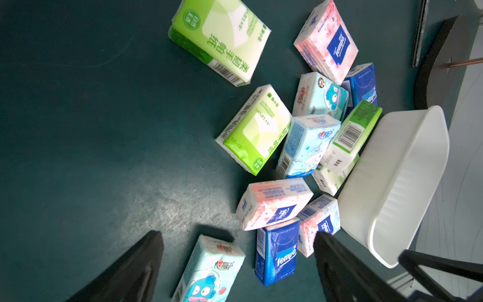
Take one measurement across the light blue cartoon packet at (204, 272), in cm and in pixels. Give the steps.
Actual span ≈ 5.3 cm
Edge pixels: (186, 265), (232, 285)
Apparent span = √((232 - 186)² + (285 - 265)²) = 50 px
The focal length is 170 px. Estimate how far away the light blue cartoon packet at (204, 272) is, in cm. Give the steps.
Depth = focal length × actual span / apparent span = 170 × 5.3 / 50 = 18.0 cm
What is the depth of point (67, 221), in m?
0.131
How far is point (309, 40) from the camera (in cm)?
17.9
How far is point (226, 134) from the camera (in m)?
0.161
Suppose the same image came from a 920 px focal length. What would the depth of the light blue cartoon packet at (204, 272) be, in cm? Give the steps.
Depth = focal length × actual span / apparent span = 920 × 5.3 / 50 = 97.5 cm
